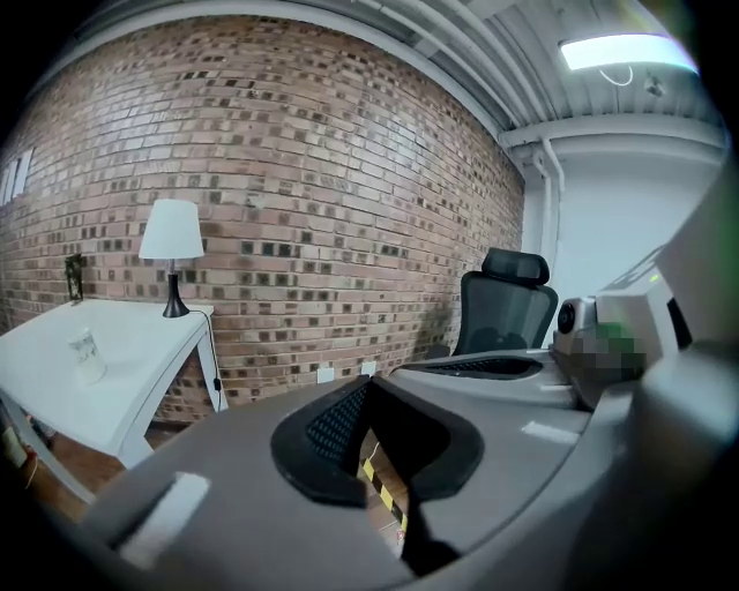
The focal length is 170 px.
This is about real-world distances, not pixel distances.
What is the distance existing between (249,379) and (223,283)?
45.7 centimetres

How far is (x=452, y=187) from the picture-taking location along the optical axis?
0.991 meters

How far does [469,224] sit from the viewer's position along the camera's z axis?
3.758ft

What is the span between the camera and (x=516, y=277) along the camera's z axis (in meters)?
0.726

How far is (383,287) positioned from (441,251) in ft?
1.583

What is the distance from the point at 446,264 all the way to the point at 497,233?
0.837 metres

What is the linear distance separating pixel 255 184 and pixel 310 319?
0.603 metres

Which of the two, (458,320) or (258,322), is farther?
(458,320)

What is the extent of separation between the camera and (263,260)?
621mm

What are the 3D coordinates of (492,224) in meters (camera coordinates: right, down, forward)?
(1.120, -0.609, 1.312)

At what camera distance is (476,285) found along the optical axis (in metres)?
0.830

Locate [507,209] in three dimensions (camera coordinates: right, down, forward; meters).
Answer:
(1.454, -0.862, 1.426)

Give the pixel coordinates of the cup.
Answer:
(84, 353)

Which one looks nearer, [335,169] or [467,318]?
[335,169]

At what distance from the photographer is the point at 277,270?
0.655 m

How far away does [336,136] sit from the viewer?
62.0 cm

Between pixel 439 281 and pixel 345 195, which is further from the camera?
pixel 439 281

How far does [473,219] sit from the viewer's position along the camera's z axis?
1.165 meters
